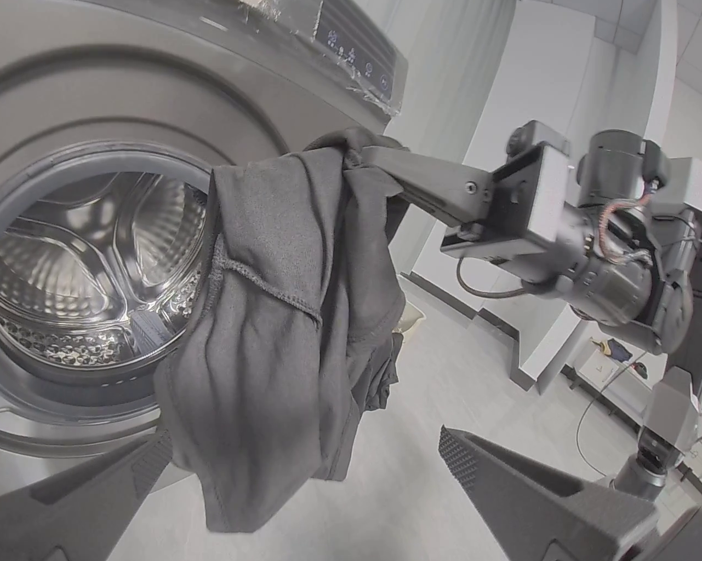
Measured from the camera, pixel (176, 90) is 7 inches away.
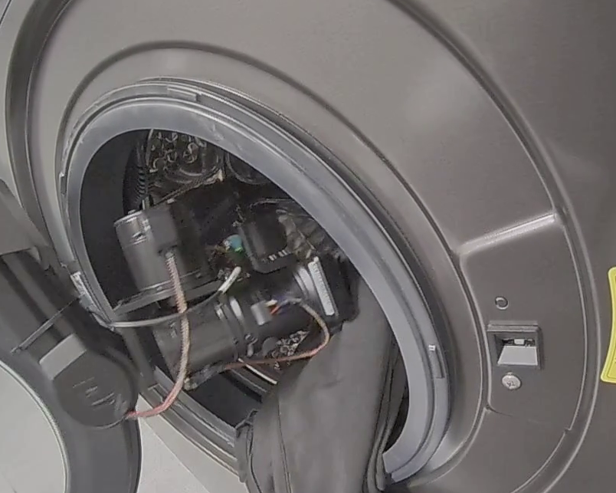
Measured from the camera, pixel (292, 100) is 6 inches away.
